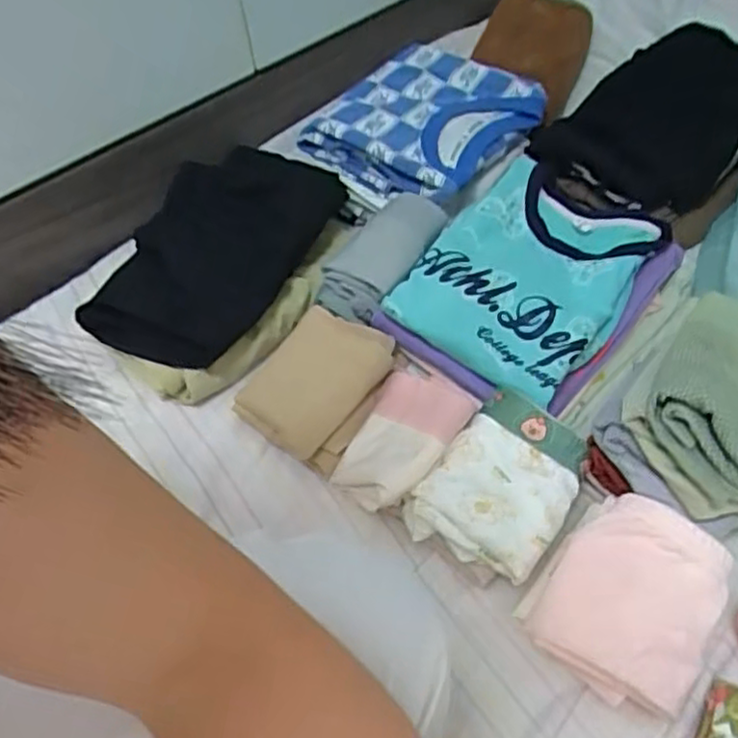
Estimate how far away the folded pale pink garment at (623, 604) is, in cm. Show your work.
Opposite edges: (692, 522), (583, 679)
Actual size: about 11.2 cm
Apparent size = sqrt((692 - 583)^2 + (679 - 522)^2) = 191 px
Focal length: about 710 px
Depth = focal length * actual size / apparent size = 710 * 11.2 / 191 = 41.6 cm
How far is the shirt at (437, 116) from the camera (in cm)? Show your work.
Opposite edges: (367, 206), (531, 81)
Actual size: about 19.7 cm
Apparent size = sqrt((531 - 367)^2 + (206 - 81)^2) = 206 px
Depth = focal length * actual size / apparent size = 710 * 19.7 / 206 = 67.9 cm
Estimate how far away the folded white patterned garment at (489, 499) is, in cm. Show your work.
Opposite edges: (433, 467), (550, 544)
Actual size: about 9.0 cm
Apparent size = sqrt((550 - 433)^2 + (544 - 467)^2) = 140 px
Depth = focal length * actual size / apparent size = 710 * 9.0 / 140 = 45.6 cm
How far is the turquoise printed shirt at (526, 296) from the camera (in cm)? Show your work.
Opposite edges: (640, 216), (485, 396)
Actual size: about 18.6 cm
Apparent size = sqrt((640 - 485)^2 + (396 - 216)^2) = 238 px
Depth = focal length * actual size / apparent size = 710 * 18.6 / 238 = 55.5 cm
